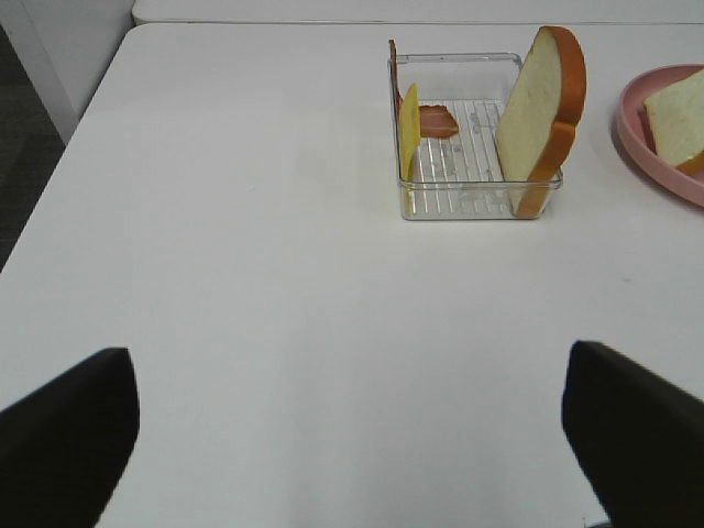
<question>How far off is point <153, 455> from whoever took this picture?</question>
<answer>345 mm, roughly.</answer>
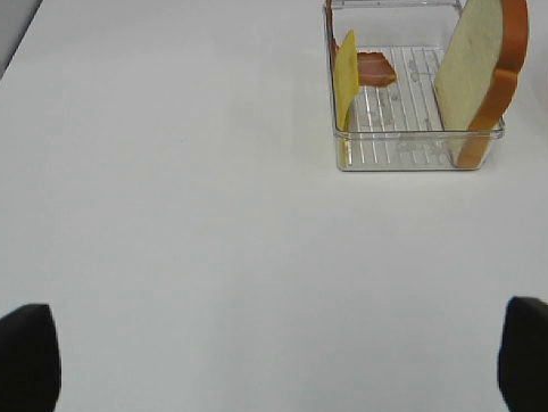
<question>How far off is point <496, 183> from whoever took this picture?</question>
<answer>465 mm, roughly.</answer>
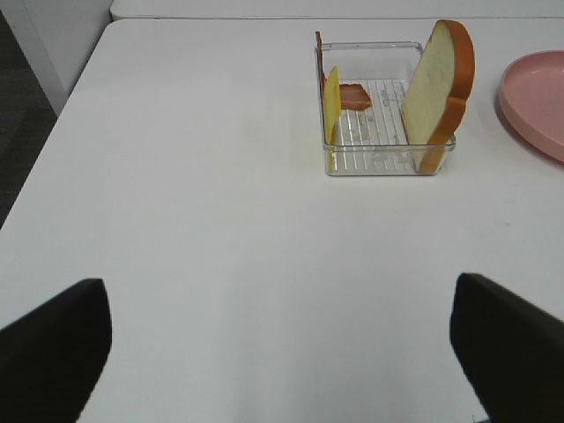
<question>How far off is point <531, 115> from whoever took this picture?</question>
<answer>529 mm, roughly.</answer>
